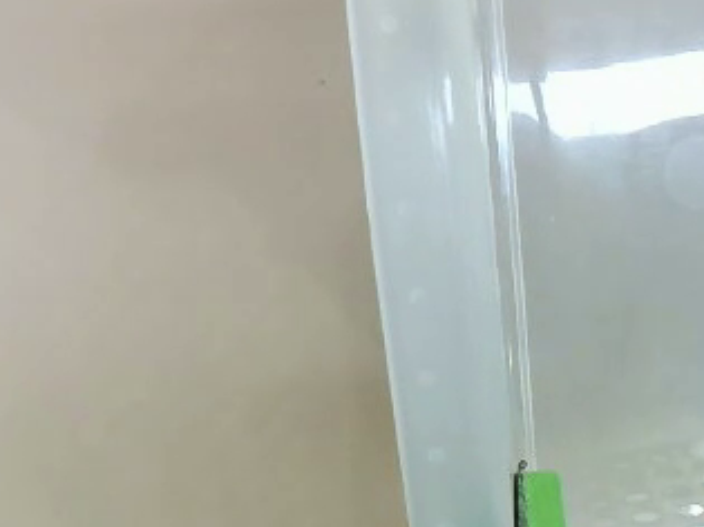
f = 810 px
[INFO] pixel (506, 25) depth (from camera) (centimetres): 17.4
[INFO] estimated depth of pixel (577, 478) (centimetres): 19.9
[INFO] pixel (329, 463) depth estimate (centimetres): 21.6
[INFO] camera range to pixel (685, 16) (centimetres): 16.7
[INFO] estimated depth of pixel (52, 141) (centimetres): 20.9
[INFO] pixel (555, 251) ↔ pixel (329, 463) distance (centimetres): 8.4
[INFO] camera-to-pixel (146, 353) distance (centimetres): 21.9
[INFO] measured depth of pixel (555, 251) (centimetres): 18.5
